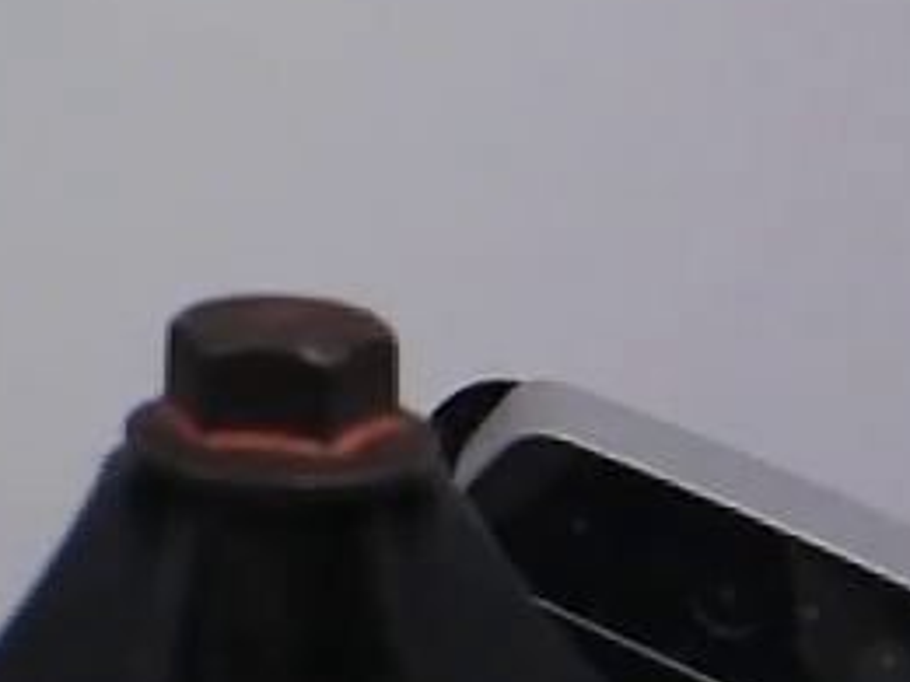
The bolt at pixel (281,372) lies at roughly 10.9 cm from the camera.
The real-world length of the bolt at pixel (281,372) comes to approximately 1.5 cm.
